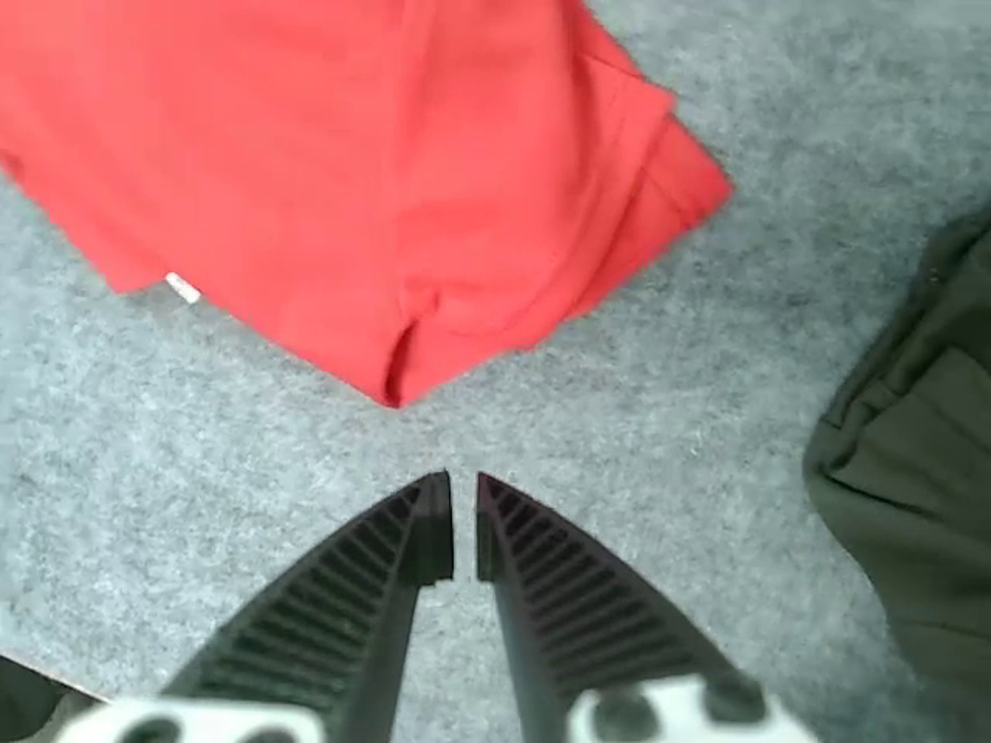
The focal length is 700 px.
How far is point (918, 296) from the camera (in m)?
0.230
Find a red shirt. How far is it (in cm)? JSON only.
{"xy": [341, 172], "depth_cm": 20.7}
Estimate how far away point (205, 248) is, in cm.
21.8
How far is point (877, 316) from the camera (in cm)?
23.3
